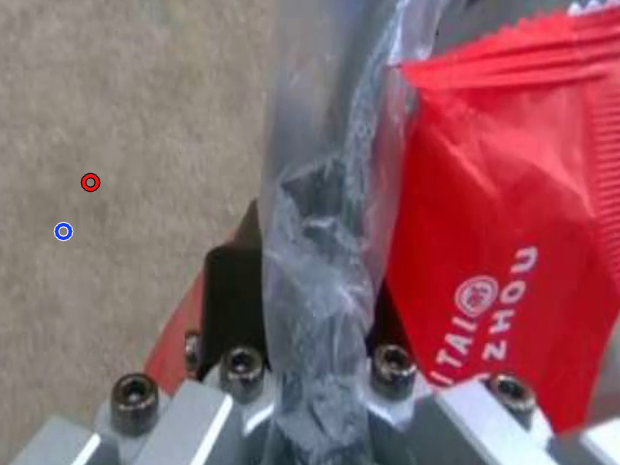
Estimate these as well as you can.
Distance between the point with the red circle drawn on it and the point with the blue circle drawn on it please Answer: 5 centimeters
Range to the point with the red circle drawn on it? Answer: 51 centimeters
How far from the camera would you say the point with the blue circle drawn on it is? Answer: 48 centimeters
